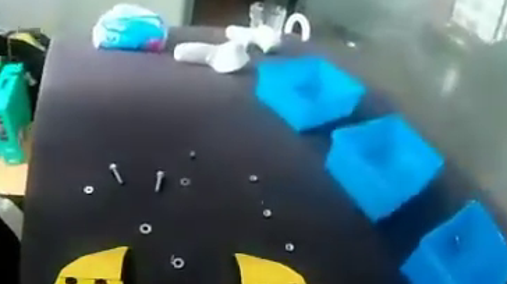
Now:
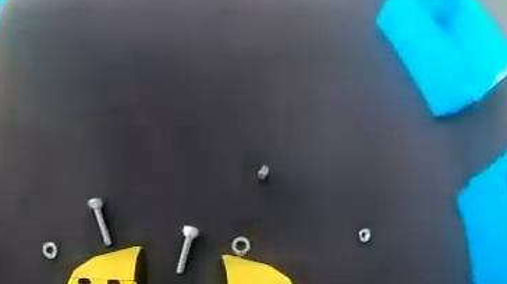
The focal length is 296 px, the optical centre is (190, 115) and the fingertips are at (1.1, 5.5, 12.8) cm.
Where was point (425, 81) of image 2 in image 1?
[288, 116]
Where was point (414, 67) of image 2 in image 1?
[280, 111]
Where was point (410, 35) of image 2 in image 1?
[273, 94]
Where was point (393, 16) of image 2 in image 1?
[262, 87]
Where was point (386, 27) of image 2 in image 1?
[261, 95]
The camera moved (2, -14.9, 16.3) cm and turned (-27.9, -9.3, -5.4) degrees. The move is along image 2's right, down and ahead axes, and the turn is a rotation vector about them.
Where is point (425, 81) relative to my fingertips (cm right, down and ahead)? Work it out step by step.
Match in image 1: (288, 116)
Lens distortion: too large to triangulate
Depth ≈ 18.8 cm
Right of the camera ≈ 19.6 cm
Down from the camera ≈ -2.8 cm
From the fingertips = (right, down, depth) - fingertips = (19.6, -2.8, 18.8) - (1.1, 5.5, 12.8) = (18.5, -8.3, 6.0) cm
Would closing now pinch that exact spot? no
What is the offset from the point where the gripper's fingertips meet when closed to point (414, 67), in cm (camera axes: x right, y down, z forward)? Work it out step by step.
Match in image 1: (280, 111)
Lens distortion: too large to triangulate
Depth ≈ 19.7 cm
Right of the camera ≈ 19.1 cm
Down from the camera ≈ -4.1 cm
From the fingertips = (right, down, depth) - fingertips = (19.1, -4.1, 19.7) - (1.1, 5.5, 12.8) = (18.0, -9.6, 6.9) cm
Would closing now pinch that exact spot? no
